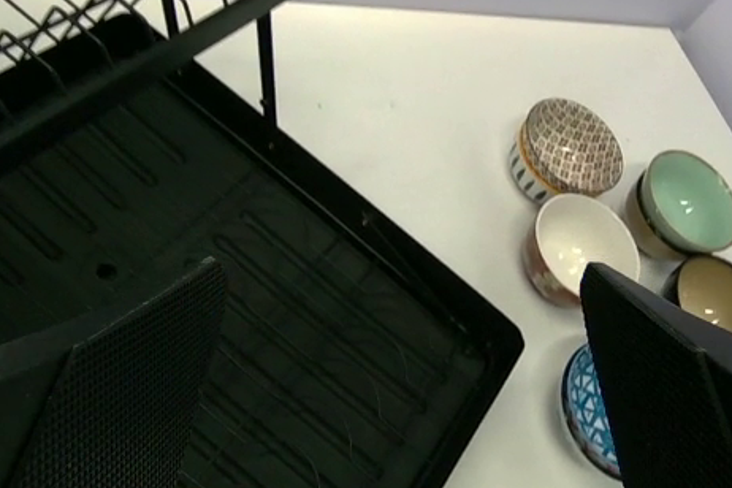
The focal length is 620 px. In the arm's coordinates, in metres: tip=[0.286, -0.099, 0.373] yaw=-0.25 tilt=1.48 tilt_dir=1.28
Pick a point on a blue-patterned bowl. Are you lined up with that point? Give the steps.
Blue-patterned bowl: at (580, 392)
Spot straight below the gripper: (229, 485)
Offset right in the picture ≈ 0.262 m
Offset up in the picture ≈ 0.083 m
Picture right, in the arm's axes = (cos(yaw), sin(yaw)) = (cos(-0.25), sin(-0.25)) = (0.969, -0.247)
Picture up, in the arm's axes = (-sin(yaw), cos(yaw)) = (0.247, 0.969)
Move = offset right × picture right + offset up × picture up = 0.262 × (0.969, -0.247) + 0.083 × (0.247, 0.969) = (0.274, 0.016) m
Target = tip + move = (0.286, -0.099) + (0.274, 0.016) = (0.560, -0.083) m
Distance to move = √(0.274² + 0.016²) = 0.274 m
Lined up (within 0.02 m)? 0.274 ≥ 0.02, so no
